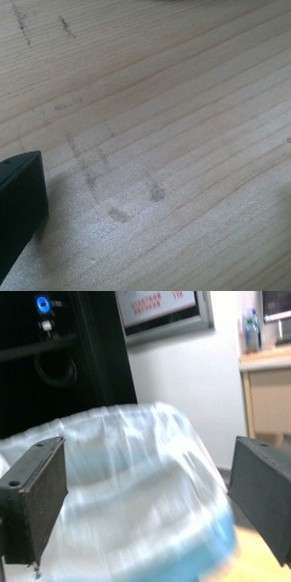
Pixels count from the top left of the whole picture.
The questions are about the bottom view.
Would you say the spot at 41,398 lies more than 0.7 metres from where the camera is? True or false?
True.
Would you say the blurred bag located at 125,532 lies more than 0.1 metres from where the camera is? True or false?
True.
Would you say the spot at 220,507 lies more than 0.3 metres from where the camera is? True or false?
False.
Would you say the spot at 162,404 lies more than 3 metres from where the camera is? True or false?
False.
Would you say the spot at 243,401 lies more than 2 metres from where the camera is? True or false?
False.
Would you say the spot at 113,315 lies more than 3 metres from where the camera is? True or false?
False.
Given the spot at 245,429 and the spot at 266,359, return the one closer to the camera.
spot at 266,359
